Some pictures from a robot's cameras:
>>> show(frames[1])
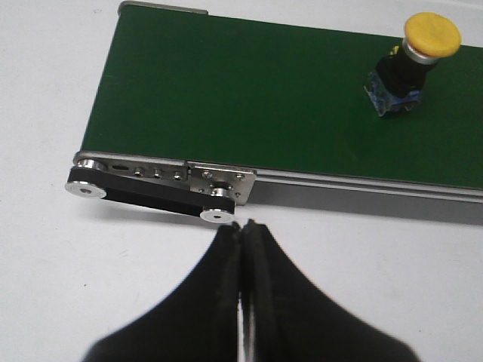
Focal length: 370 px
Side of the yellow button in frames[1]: right.
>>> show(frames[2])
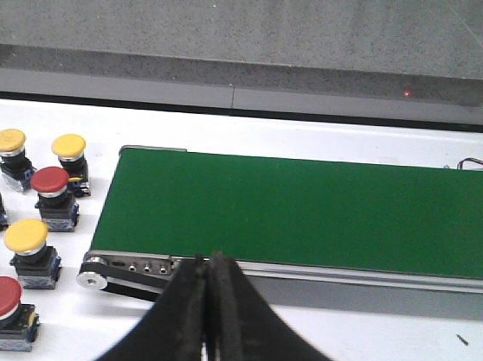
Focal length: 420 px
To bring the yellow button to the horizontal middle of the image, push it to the right.
